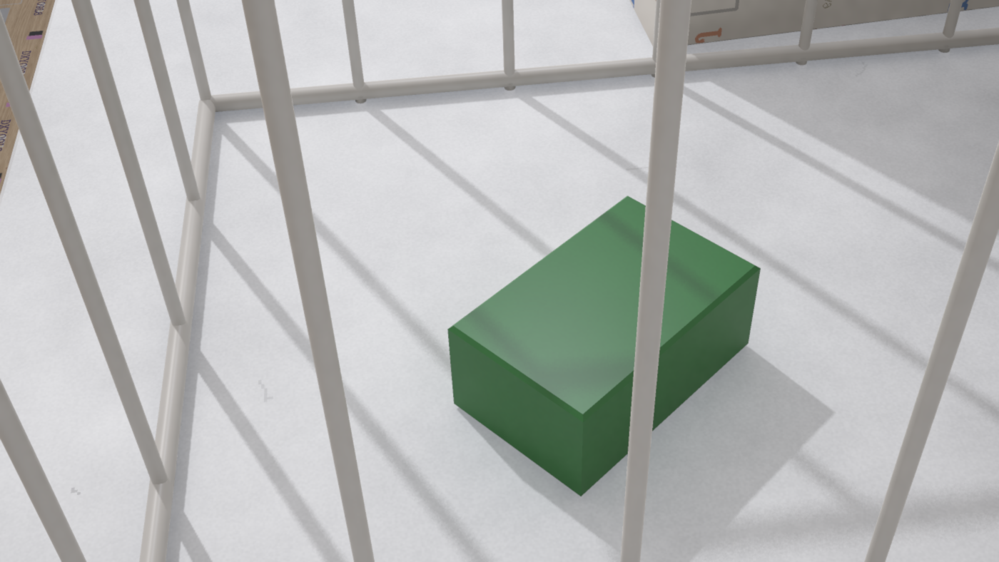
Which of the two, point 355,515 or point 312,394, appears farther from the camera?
point 312,394

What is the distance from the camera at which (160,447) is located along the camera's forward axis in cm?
25.9

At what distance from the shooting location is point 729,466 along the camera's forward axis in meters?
0.258

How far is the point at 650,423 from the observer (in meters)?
0.181

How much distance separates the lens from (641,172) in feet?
1.091

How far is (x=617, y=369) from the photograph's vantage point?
0.244 meters

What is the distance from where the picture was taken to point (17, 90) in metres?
0.183

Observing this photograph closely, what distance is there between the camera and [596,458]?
249 millimetres

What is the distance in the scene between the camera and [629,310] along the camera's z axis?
0.256 meters

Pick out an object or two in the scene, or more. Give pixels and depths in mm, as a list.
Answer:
- block (582, 342): 250 mm

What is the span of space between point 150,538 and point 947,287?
196 mm

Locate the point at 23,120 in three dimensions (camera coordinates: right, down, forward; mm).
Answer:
(-74, -25, 187)

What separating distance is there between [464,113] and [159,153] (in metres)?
0.090

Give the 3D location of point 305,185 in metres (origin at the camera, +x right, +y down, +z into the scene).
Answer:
(-0.023, -0.012, 0.144)

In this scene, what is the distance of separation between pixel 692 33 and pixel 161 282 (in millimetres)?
188

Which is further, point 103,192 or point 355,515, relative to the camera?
point 103,192

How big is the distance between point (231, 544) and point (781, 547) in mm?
113
